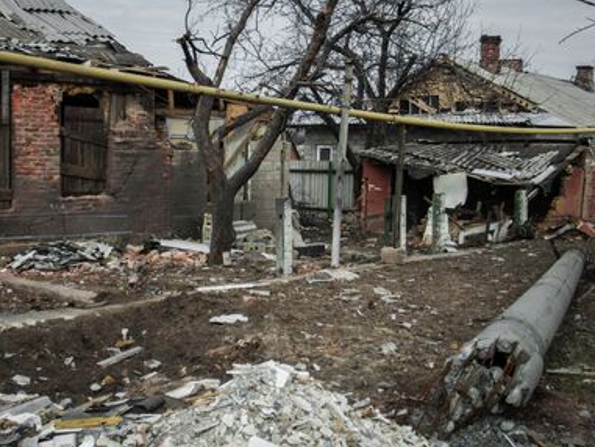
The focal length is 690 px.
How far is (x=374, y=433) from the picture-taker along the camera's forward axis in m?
3.99

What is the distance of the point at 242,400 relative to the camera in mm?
3920

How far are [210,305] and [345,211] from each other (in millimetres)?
13505

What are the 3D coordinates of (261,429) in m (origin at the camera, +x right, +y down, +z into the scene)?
(-0.20, 1.11, 3.70)

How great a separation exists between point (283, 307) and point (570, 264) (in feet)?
14.1

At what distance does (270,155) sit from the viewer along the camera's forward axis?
15.5 m

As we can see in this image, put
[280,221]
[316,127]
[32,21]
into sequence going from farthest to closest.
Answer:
[316,127] → [32,21] → [280,221]

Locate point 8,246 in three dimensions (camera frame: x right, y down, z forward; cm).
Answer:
(-472, 37, 1093)

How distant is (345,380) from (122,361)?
1.88 metres

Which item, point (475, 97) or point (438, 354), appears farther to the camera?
point (475, 97)

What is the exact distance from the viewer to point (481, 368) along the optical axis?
14.7 feet

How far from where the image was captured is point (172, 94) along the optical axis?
12.6 meters

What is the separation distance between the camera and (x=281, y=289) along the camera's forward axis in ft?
27.9

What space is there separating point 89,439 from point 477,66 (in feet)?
67.5

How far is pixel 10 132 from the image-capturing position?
36.0ft

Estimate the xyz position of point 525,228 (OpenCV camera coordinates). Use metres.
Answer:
(5.38, 0.13, 16.62)

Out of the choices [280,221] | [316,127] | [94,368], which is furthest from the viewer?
[316,127]

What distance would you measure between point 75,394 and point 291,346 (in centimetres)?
186

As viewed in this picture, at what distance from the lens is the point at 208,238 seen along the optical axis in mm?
13011

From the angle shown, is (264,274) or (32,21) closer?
(264,274)

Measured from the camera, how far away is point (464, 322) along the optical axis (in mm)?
7372

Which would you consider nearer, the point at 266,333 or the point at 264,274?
the point at 266,333

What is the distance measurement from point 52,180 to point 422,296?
6.51 m
